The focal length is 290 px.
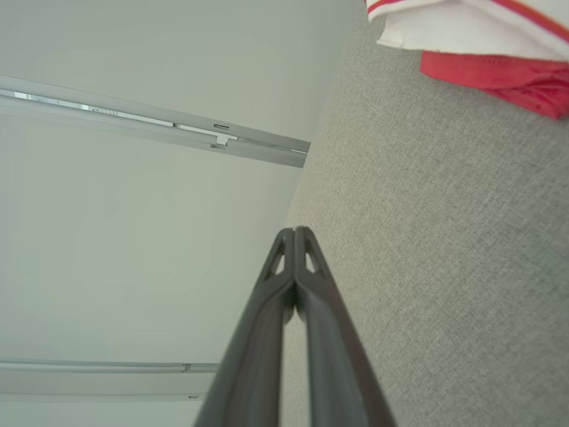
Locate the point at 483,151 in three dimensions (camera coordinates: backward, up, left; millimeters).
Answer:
(-143, 31, -100)

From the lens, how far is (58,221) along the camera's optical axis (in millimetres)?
721

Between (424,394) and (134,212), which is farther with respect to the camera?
(134,212)

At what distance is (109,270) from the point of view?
834 mm

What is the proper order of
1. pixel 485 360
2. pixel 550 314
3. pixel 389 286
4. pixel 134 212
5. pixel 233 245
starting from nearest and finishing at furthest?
pixel 550 314 < pixel 485 360 < pixel 389 286 < pixel 134 212 < pixel 233 245

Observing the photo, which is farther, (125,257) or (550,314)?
(125,257)

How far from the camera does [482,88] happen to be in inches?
5.28

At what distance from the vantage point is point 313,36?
0.61 metres

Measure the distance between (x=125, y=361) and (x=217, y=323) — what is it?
1.285 feet

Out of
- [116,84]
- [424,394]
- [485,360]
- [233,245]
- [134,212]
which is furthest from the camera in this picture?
[233,245]

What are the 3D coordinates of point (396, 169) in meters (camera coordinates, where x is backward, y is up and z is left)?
(-0.205, 0.031, -0.079)

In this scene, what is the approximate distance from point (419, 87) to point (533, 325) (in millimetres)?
153

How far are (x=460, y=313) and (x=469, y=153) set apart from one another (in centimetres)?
8.2

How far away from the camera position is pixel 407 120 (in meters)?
0.20

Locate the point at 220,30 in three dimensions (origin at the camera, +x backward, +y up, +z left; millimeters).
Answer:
(-567, 359, 125)

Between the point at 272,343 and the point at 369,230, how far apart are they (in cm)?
17.3

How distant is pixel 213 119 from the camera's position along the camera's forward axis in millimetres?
663

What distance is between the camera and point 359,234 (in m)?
0.23

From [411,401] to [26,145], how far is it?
80.8cm

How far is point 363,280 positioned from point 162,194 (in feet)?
2.10

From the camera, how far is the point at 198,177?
2.406ft

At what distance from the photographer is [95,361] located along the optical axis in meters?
1.06

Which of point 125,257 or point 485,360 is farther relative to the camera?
point 125,257
